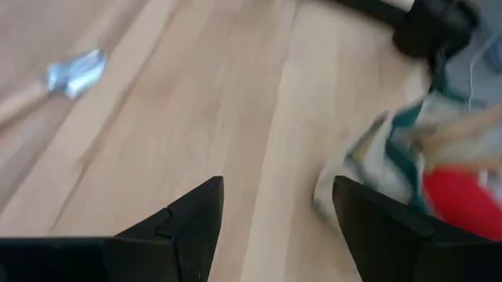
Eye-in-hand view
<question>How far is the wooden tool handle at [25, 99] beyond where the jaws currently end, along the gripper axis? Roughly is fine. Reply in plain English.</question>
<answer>The remaining forward travel before the fingers are even with the wooden tool handle at [25, 99] is 18 centimeters.</answer>
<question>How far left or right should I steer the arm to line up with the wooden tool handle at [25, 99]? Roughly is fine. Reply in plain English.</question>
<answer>The lateral move that lines the hand up with the wooden tool handle at [25, 99] is 26 centimeters left.</answer>
